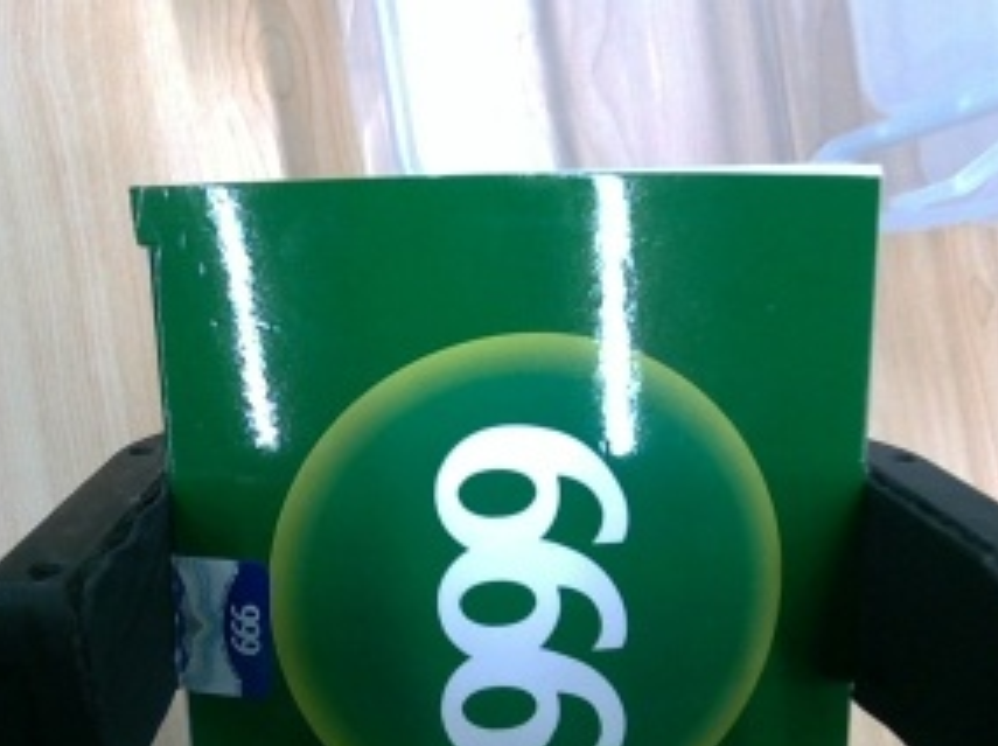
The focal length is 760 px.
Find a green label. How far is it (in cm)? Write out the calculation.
Position in the image: (527, 551)
Opposite edges: (274, 584), (779, 584)
Size in the image = 779 - 274 = 505 px
Real size ≈ 5.4 cm
Depth = focal length · real size / size in the image = 760 · 5.4 / 505 = 8.1 cm
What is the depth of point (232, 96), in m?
0.27
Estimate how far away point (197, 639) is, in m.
0.08
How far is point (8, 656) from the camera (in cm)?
6.5
